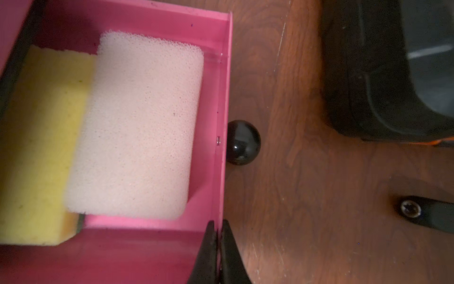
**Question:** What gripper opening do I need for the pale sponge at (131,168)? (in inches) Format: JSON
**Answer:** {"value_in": 2.9}

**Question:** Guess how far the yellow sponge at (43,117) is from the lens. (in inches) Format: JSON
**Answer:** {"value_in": 4.2}

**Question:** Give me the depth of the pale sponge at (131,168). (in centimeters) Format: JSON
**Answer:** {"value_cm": 10.5}

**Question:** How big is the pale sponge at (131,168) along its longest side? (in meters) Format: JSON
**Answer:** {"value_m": 0.119}

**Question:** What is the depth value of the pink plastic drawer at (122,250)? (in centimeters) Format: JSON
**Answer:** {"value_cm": 11.5}

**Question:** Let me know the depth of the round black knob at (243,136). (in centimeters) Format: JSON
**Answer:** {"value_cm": 11.8}

